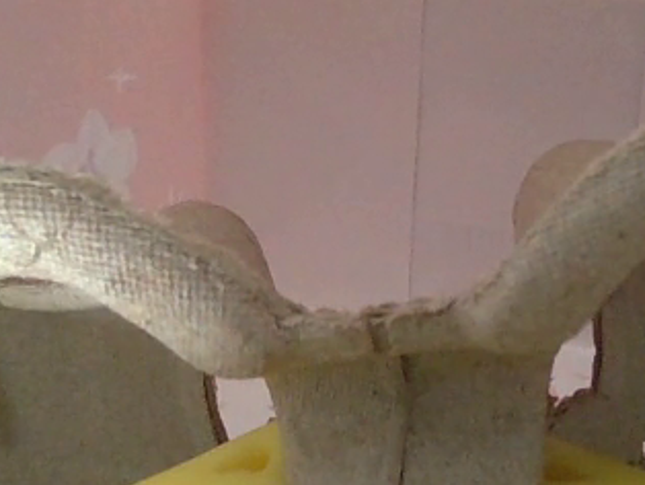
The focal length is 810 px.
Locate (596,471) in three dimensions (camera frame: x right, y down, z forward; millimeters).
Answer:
(27, 22, 79)

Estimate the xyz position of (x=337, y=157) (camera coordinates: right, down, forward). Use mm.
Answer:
(5, -26, 249)

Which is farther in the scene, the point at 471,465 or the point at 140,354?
the point at 140,354

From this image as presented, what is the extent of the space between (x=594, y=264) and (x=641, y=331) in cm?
3.4

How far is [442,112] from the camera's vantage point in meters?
0.234

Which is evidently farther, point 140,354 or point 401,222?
point 401,222

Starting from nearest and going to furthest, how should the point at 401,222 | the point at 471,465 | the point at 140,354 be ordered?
1. the point at 471,465
2. the point at 140,354
3. the point at 401,222

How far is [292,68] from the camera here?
0.805 feet

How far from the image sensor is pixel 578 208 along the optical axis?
0.062 metres

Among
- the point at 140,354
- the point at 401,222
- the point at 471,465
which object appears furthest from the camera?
the point at 401,222

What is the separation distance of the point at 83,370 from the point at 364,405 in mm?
47

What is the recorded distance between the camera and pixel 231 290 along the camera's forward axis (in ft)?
0.228

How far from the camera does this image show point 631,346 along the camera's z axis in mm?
93

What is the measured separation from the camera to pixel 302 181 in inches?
10.08

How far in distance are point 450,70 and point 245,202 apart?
8.0 cm

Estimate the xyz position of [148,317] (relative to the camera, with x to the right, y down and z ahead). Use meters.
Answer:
(-0.014, 0.006, 0.071)

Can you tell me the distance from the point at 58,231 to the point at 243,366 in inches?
0.75

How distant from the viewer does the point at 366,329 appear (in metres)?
0.070

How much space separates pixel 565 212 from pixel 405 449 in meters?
0.026

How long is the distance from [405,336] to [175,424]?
0.157ft

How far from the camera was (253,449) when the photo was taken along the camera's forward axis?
0.284 feet

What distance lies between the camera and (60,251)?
0.225 feet
